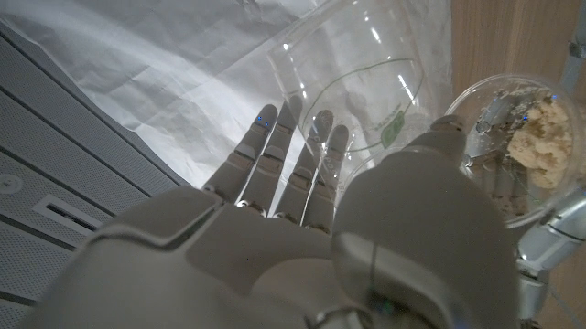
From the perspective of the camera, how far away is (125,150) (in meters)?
1.20

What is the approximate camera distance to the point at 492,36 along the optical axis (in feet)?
1.15

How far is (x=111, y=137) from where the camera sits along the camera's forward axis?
3.776 feet

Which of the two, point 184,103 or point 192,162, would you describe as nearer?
point 184,103

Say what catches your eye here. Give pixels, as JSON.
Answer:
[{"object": "empty cup", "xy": [357, 91]}, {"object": "sugar cup", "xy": [524, 146]}]

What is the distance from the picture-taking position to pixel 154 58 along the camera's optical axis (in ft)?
1.58

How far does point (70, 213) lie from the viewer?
98.5cm

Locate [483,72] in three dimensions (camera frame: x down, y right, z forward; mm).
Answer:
(-179, 366, 397)

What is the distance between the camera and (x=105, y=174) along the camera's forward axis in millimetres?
1110

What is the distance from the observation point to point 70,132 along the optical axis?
1.02 m

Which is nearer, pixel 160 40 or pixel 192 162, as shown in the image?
pixel 160 40

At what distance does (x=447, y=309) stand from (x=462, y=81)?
598 millimetres

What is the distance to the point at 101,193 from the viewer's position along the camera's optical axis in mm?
1083

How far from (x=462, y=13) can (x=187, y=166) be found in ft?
2.56

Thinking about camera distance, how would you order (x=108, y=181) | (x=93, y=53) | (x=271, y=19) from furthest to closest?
(x=108, y=181), (x=93, y=53), (x=271, y=19)

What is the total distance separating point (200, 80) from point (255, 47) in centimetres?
15.4

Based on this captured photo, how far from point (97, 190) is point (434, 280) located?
4.884ft

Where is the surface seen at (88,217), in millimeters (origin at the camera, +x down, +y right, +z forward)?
(214, -1059, 1034)
